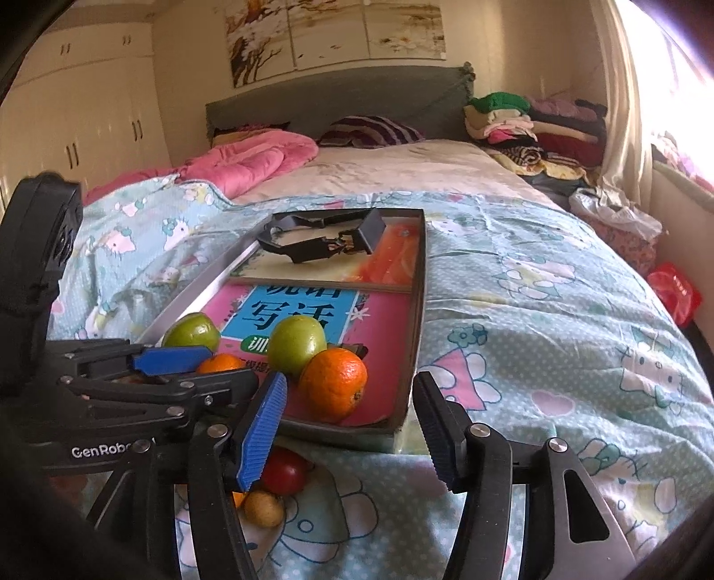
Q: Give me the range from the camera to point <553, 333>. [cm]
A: Point <553, 333> sits about 17.1cm away.
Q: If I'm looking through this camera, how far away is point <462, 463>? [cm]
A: Maybe 6.5cm.
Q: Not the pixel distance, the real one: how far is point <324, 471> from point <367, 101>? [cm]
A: It comes to 214.6cm.
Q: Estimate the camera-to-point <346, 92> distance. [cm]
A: 158.1cm, roughly.
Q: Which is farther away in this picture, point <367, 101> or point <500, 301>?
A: Point <367, 101> sits farther back.
